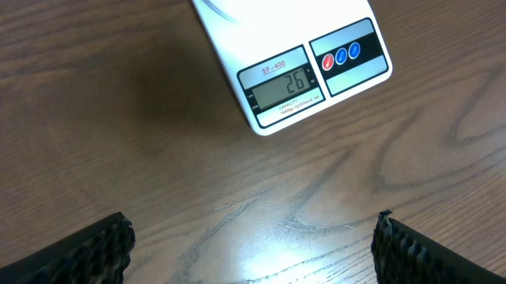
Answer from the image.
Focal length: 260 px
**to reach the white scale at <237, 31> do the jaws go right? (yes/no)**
no

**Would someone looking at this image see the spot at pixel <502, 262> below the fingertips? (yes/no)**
yes

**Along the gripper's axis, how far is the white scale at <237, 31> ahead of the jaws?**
roughly 174 millimetres

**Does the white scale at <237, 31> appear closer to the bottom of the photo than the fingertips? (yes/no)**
no

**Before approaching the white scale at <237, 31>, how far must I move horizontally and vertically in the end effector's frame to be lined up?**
left by 15 millimetres, then up by 60 millimetres

